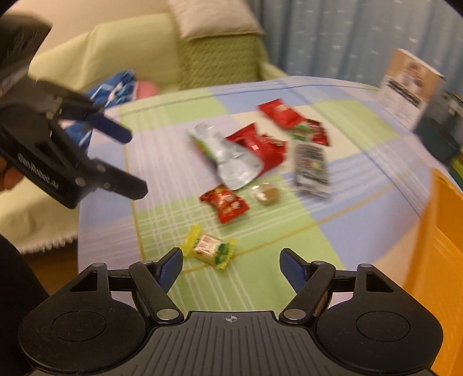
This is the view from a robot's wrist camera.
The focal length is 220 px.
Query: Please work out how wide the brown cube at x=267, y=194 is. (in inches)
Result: About 1.0 in across.
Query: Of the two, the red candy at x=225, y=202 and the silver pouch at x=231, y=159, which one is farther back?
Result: The silver pouch is farther.
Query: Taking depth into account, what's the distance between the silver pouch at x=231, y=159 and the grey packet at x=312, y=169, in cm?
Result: Roughly 9.2 cm.
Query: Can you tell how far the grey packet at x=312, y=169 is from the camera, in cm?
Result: The depth is 23.4 cm.
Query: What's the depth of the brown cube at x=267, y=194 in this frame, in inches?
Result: That's 8.8 in.
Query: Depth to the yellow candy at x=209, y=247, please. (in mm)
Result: I'd say 181 mm.
